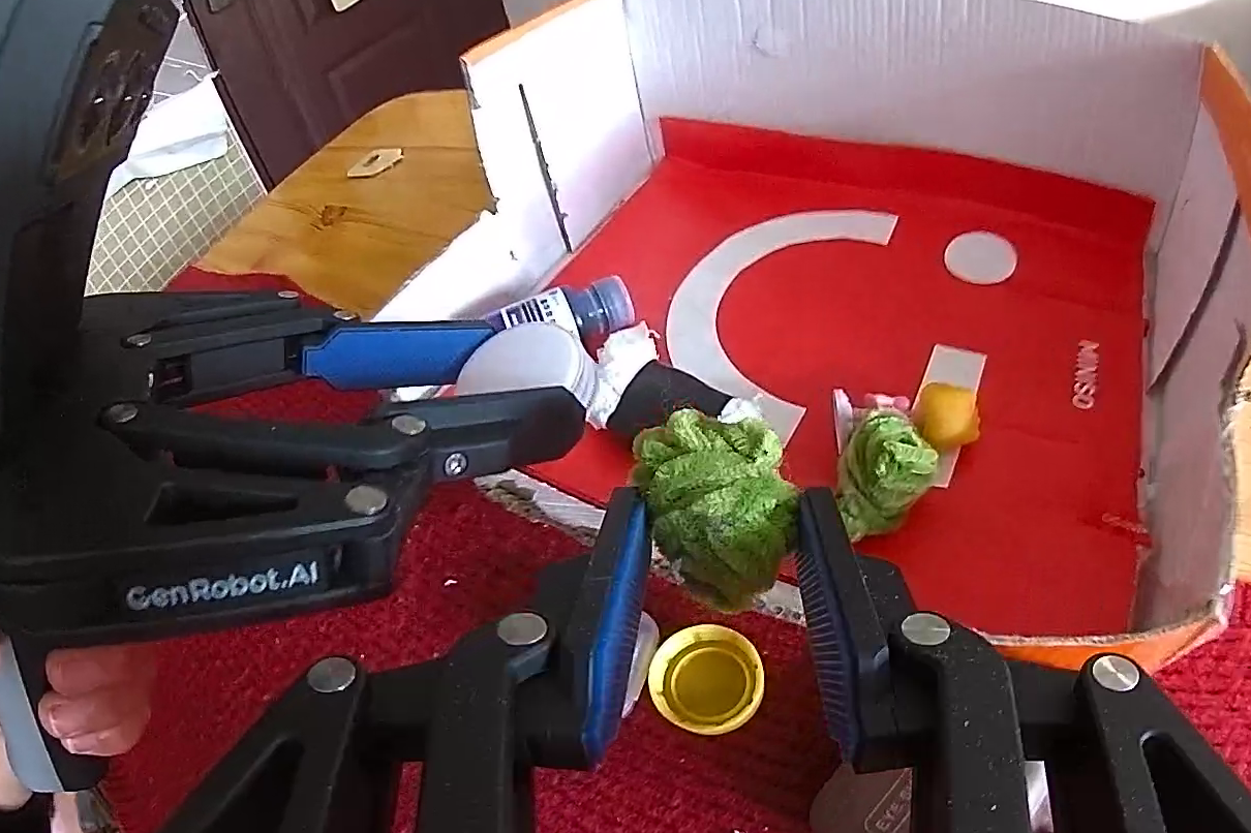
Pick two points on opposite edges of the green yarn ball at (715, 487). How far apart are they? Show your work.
Real size ~ 3.6 cm
Edge pixels: (685, 409), (756, 593)
Size in pixels = sqrt((756 - 685)**2 + (593 - 409)**2) = 197 px
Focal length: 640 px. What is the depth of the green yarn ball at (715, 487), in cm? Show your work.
Distance from the camera = focal length * real size / size in pixels = 640 * 3.6 / 197 = 11.7 cm
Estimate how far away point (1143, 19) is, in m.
0.89
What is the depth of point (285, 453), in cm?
9.5
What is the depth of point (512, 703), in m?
0.06
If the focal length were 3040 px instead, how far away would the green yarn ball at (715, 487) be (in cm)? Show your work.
Distance from the camera = focal length * real size / size in pixels = 3040 * 3.6 / 197 = 55.6 cm
